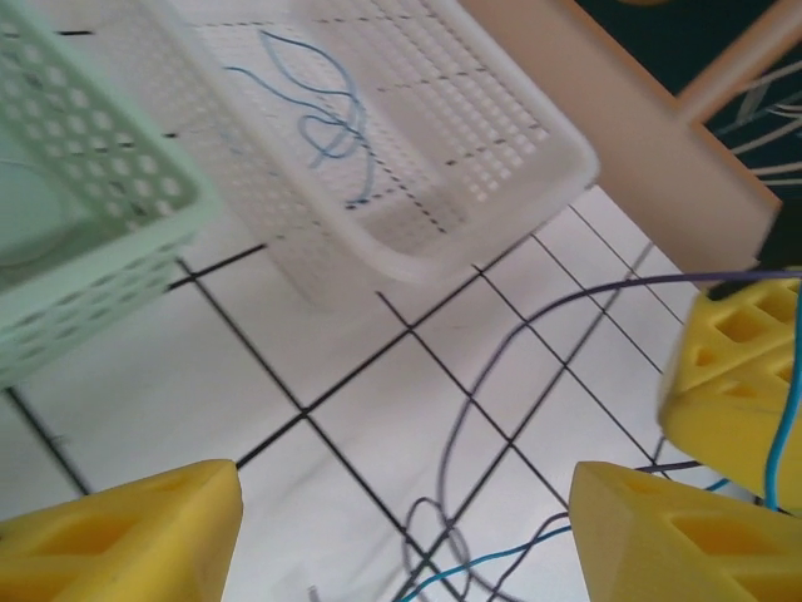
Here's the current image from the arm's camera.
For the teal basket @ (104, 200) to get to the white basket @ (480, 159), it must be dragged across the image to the right.
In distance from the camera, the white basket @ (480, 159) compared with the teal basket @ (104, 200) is farther.
